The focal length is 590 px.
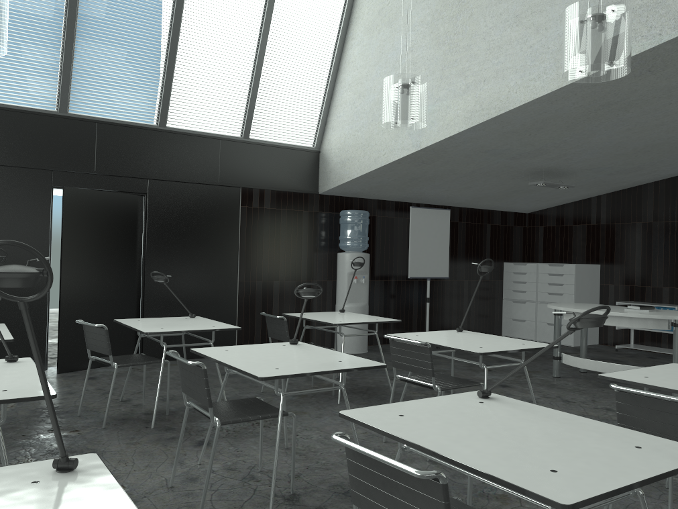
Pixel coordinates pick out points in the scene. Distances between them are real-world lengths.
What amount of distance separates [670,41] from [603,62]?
1.20 m

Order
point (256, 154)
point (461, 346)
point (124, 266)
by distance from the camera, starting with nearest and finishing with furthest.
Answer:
point (461, 346) < point (124, 266) < point (256, 154)

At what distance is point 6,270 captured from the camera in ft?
3.72

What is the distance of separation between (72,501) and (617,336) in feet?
27.9

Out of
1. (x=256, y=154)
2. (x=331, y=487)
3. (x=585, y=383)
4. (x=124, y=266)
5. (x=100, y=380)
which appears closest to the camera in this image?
(x=331, y=487)

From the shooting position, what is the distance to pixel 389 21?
257 inches

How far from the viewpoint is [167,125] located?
258 inches

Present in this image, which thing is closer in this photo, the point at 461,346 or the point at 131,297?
the point at 461,346

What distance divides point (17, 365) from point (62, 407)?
6.55ft

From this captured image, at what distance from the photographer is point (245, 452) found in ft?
11.8

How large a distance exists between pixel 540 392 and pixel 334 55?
14.9ft

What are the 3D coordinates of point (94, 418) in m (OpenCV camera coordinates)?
(-1.74, 1.16, 4.24)

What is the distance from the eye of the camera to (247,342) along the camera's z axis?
23.1 feet

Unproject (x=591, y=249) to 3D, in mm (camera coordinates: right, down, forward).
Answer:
(3737, -75, 8794)

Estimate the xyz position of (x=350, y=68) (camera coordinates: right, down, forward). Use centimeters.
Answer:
(14, -222, 712)

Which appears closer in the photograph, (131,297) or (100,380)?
(100,380)

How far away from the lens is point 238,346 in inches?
135

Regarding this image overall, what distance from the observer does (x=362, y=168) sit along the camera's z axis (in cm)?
680

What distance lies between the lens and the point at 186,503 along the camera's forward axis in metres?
2.85

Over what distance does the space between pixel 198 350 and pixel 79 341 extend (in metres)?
3.21

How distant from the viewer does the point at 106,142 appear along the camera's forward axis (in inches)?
243

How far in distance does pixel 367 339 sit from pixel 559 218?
3.93 metres

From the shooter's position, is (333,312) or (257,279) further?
(257,279)
